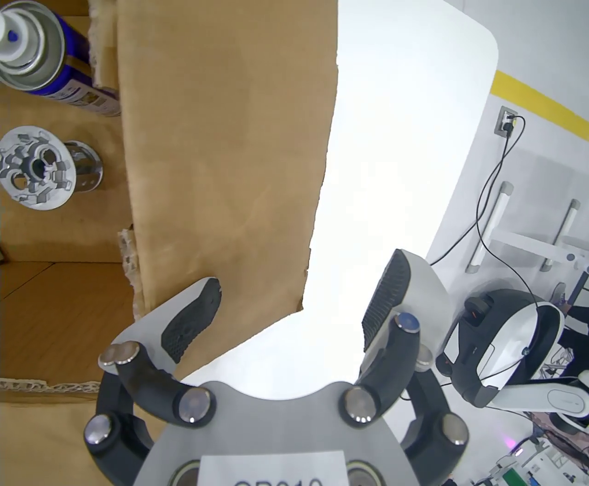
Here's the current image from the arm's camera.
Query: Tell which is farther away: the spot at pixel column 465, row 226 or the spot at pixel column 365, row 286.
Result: The spot at pixel column 465, row 226 sits farther back.
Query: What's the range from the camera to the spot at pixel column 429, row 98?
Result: About 243 millimeters from the camera.
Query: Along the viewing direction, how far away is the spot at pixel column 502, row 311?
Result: About 1010 millimeters.
